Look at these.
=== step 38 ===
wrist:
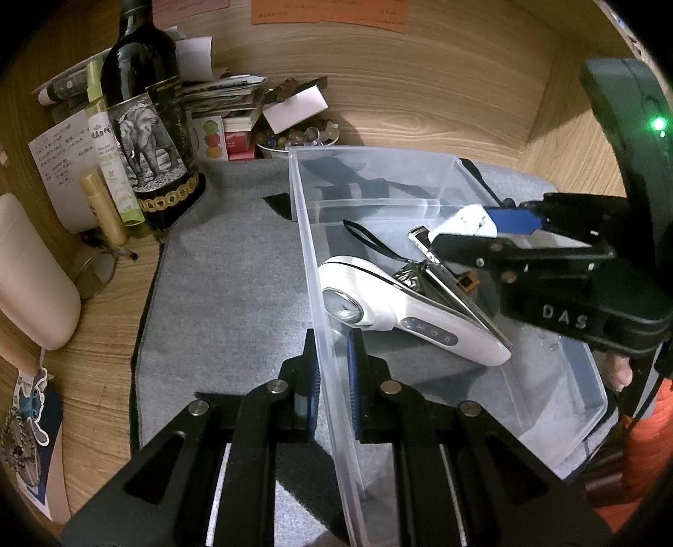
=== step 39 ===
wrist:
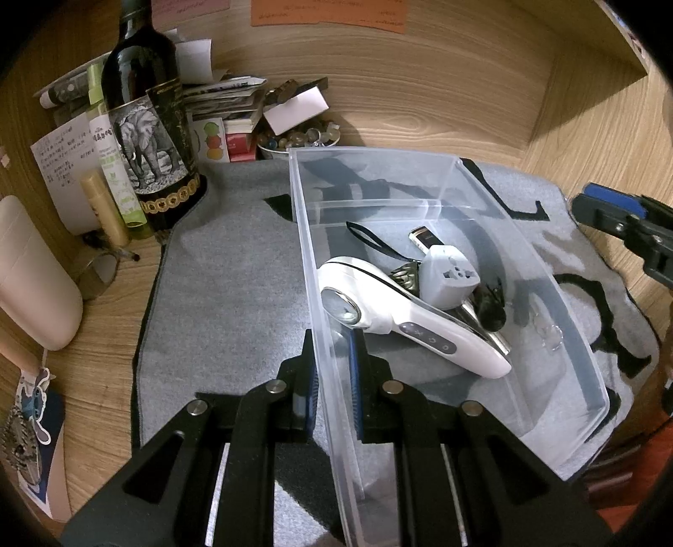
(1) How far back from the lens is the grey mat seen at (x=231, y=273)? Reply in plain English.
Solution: The distance from the camera to the grey mat seen at (x=231, y=273) is 204mm.
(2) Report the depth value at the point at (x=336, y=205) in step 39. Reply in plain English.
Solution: The point at (x=336, y=205) in step 39 appears at a camera distance of 241mm.
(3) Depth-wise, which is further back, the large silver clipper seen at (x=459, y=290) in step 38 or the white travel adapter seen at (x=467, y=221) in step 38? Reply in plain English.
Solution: Out of the large silver clipper seen at (x=459, y=290) in step 38 and the white travel adapter seen at (x=467, y=221) in step 38, the one further from the camera is the large silver clipper.
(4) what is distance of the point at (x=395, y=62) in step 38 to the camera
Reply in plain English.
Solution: The point at (x=395, y=62) in step 38 appears at a camera distance of 275mm.
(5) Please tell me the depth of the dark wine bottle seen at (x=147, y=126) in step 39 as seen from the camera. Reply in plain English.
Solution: The z-distance from the camera to the dark wine bottle seen at (x=147, y=126) in step 39 is 133mm.
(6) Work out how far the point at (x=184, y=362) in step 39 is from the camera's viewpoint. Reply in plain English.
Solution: Looking through the camera, the point at (x=184, y=362) in step 39 is about 152mm away.
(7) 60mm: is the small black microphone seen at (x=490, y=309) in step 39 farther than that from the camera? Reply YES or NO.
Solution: YES
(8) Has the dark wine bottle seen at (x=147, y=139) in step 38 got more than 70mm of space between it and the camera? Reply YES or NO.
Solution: YES
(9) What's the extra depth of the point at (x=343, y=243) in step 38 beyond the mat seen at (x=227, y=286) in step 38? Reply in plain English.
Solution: How much farther the point at (x=343, y=243) in step 38 is than the mat seen at (x=227, y=286) in step 38 from the camera: 38mm.
